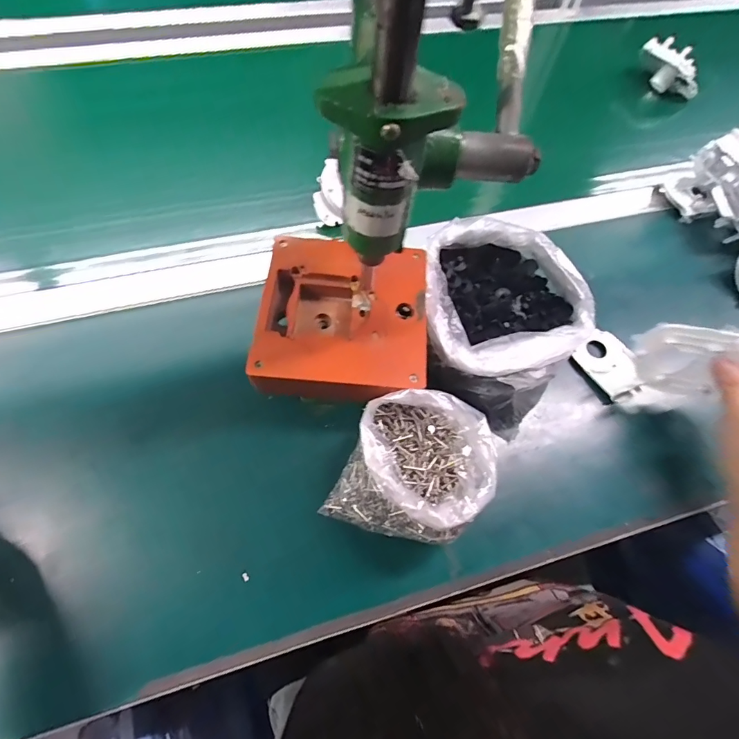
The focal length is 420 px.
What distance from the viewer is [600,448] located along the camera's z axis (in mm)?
415

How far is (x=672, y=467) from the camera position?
1.366 feet

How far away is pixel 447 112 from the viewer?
212 mm

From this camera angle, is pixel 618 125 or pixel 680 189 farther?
pixel 618 125

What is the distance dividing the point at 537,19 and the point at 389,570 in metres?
0.933

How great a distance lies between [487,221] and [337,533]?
1.145 ft

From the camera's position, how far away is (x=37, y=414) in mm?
434

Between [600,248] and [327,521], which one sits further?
[600,248]

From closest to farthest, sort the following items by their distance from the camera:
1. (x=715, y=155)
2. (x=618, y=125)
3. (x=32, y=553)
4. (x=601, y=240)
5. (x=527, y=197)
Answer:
(x=32, y=553)
(x=715, y=155)
(x=601, y=240)
(x=618, y=125)
(x=527, y=197)

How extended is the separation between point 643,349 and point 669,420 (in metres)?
0.085

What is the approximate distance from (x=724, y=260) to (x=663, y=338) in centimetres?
21.1

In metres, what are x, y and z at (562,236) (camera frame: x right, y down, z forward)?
(0.318, -0.218, 0.696)

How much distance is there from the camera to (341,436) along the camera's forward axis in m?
0.402

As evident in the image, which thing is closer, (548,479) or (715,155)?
(548,479)

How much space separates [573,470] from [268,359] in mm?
304

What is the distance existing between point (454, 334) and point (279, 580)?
0.266 m

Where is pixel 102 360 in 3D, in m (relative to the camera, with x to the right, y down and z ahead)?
(-0.299, -0.010, 0.475)

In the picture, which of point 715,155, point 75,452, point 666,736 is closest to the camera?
point 666,736

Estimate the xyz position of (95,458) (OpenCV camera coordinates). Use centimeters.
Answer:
(-27.1, 8.8, 42.0)

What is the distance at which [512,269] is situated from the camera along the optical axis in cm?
49.0

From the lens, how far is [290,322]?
392mm

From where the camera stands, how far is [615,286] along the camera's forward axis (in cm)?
64.6

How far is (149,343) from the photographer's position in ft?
1.610
